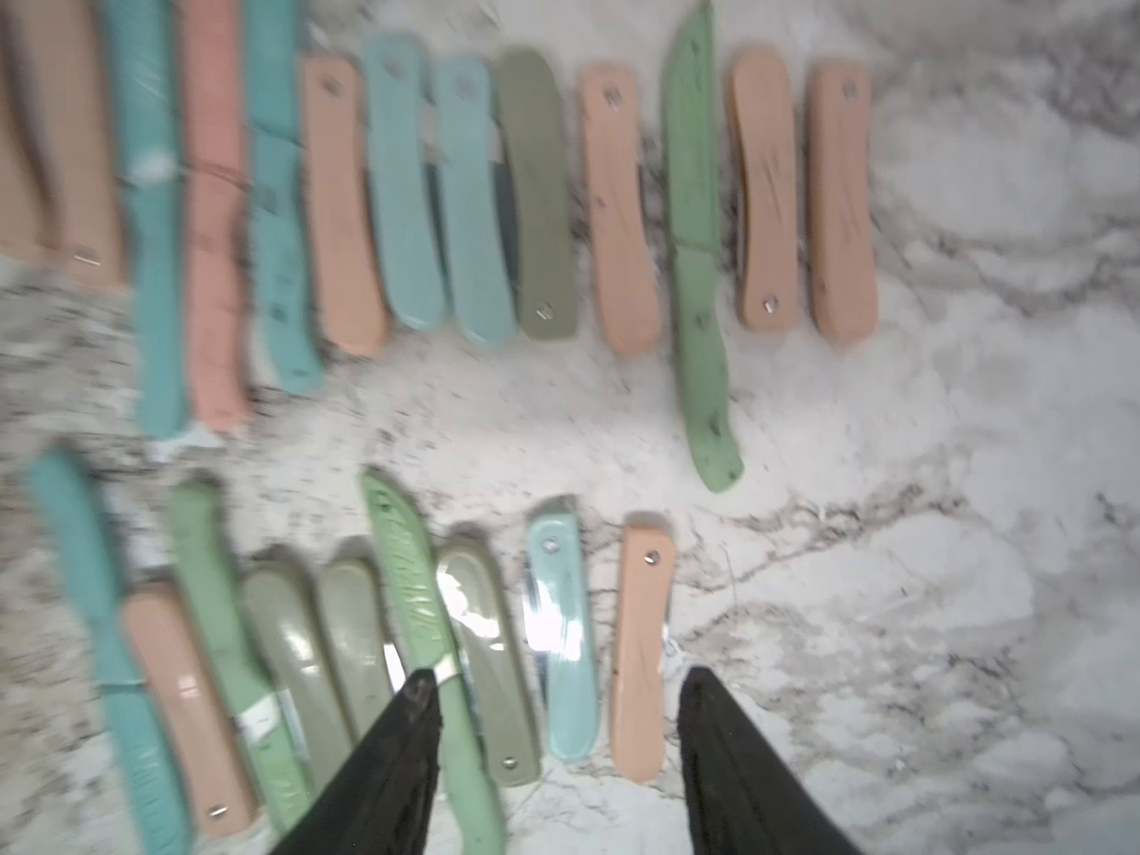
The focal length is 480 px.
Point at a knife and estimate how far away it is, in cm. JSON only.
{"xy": [689, 78], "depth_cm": 18.2}
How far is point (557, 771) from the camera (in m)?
0.21
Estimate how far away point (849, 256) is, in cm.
18.9
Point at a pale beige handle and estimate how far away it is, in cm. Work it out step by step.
Location: (646, 544)
Endpoints: (634, 780), (649, 527)
Span in pixels = √((649 − 634)² + (780 − 527)²) = 253 px
Actual span ≈ 10.6 cm
Distance from the camera = focal length × actual span ÷ span in pixels = 480 × 10.6 ÷ 253 = 20.1 cm
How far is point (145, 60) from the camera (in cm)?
16.4
